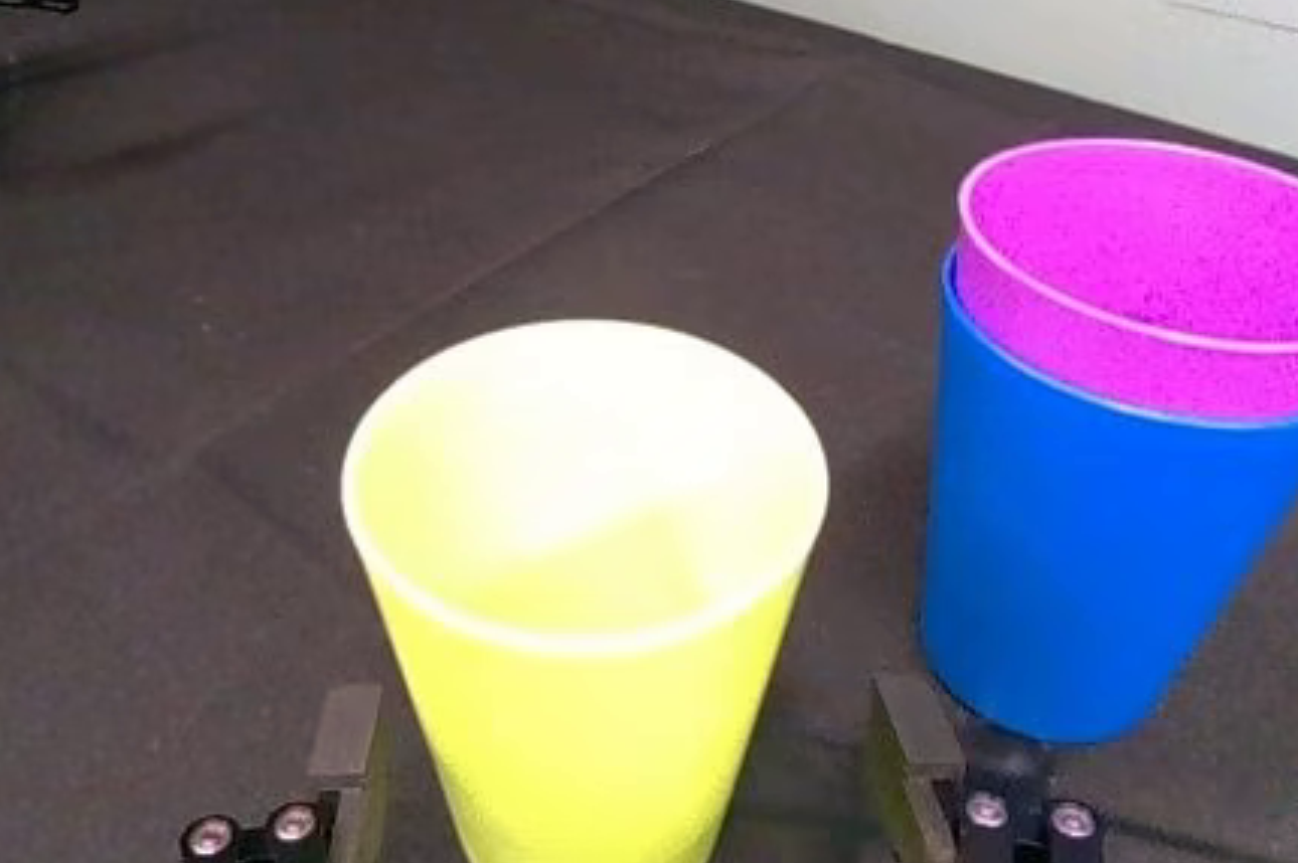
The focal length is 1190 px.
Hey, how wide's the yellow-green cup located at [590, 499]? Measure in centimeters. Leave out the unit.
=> 5.6
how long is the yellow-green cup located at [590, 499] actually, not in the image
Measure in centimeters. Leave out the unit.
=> 8.6
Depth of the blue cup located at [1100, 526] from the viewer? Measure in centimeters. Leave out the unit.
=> 17.7
